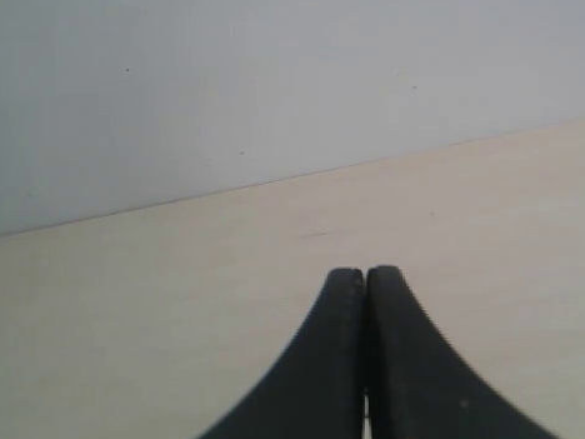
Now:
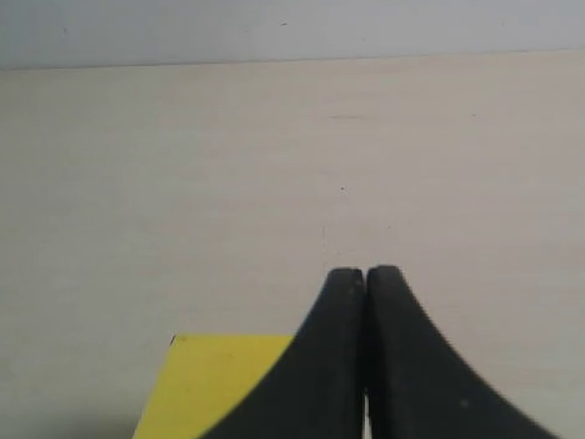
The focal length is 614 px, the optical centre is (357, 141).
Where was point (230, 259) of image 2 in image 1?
[217, 408]
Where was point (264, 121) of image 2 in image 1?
[236, 254]
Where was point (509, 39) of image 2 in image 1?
[456, 134]
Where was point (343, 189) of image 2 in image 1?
hidden
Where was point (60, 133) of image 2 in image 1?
[37, 301]
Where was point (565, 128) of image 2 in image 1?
[520, 214]
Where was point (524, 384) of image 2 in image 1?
out of view
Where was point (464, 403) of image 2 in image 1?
on the gripper
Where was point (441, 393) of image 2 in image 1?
on the gripper
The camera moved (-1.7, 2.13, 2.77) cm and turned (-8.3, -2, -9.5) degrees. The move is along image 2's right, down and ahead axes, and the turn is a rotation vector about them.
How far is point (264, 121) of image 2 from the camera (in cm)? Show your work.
Same point in image 1: (236, 254)
Lens distortion: small
Without the rotation = (236, 254) rotated by (8.3, 2, 9.5) degrees = (250, 145)
Disparity in y = 145 - 121 = 24 px
Pixels from centre = 145 - 141 = 4 px
Depth = (focal length * move down - pixels from centre * move ahead) / disparity = (614 * 2.13 - 4 * 2.77) / 24 = (1307.82 - 11.08) / 24 = 1296.74 / 24 = 54.0 cm
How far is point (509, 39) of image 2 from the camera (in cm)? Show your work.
Same point in image 1: (456, 134)
Lens distortion: small
Without the rotation = (456, 134) rotated by (8.3, 2, 9.5) degrees = (486, 63)
Disparity in y = 63 - 39 = 24 px
Pixels from centre = 63 - 141 = -78 px
Depth = (focal length * move down - pixels from centre * move ahead) / disparity = (614 * 2.13 - (-78) * 2.77) / 24 = (1307.82 - (-216.06)) / 24 = 1523.88 / 24 = 63.5 cm
